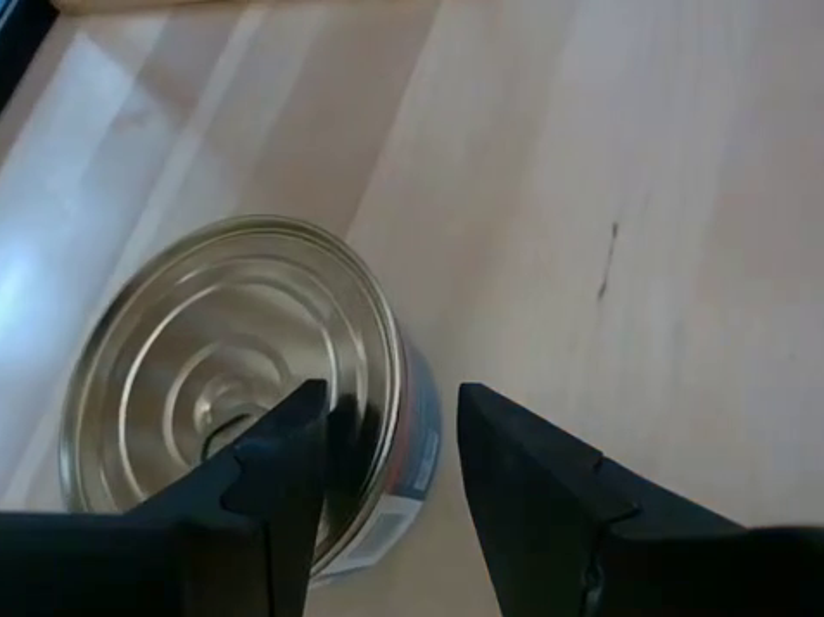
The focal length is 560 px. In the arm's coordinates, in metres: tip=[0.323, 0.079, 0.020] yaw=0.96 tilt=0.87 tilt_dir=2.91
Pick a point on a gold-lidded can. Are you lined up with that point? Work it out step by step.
Gold-lidded can: pixel (239, 384)
Going straight down, the gripper lands at: (386, 414)
Gap right in the picture ≈ -0.032 m
Gap up in the picture ≈ 0.009 m
Picture right, in the arm's axes = (cos(yaw), sin(yaw)) = (cos(0.96), sin(0.96)) = (0.574, 0.819)
Picture up, in the arm's axes = (-sin(yaw), cos(yaw)) = (-0.819, 0.574)
Move = gap right * picture right + gap up * picture up = -0.032 * (0.574, 0.819) + 0.009 * (-0.819, 0.574) = (-0.026, -0.021) m
New position = tip + move = (0.323, 0.079) + (-0.026, -0.021) = (0.297, 0.058) m
Distance to move = sqrt((-0.026)^2 + (-0.021)^2) = 0.033 m
Lined up (within 0.02 m)? 0.033 >= 0.02, so no
